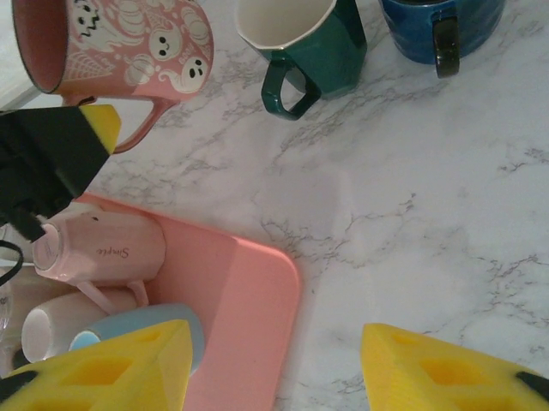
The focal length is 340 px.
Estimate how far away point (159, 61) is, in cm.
23.4
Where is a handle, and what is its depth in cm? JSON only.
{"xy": [447, 27], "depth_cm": 21.5}
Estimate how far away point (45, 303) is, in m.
0.327
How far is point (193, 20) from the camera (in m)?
0.252
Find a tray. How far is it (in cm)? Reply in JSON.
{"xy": [241, 284], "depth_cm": 34.1}
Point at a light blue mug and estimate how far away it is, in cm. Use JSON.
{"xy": [124, 323], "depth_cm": 30.0}
